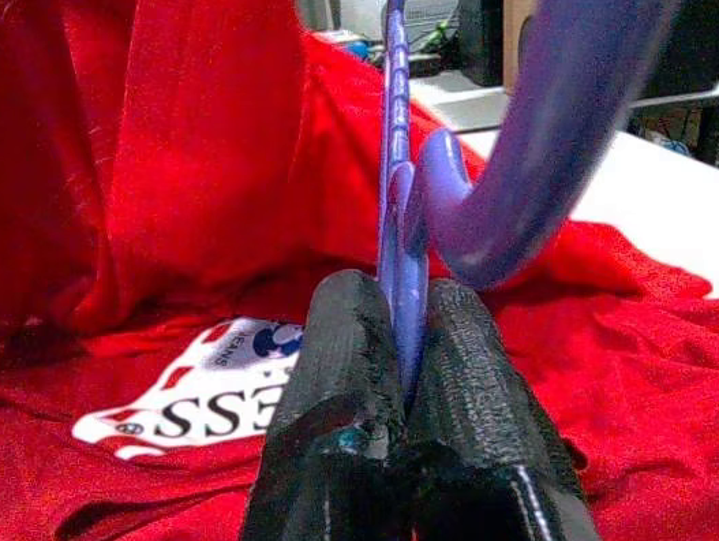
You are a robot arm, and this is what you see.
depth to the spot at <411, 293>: 3 in
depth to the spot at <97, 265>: 11 in
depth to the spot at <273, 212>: 10 in
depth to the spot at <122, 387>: 11 in
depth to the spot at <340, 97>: 9 in
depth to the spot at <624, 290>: 11 in
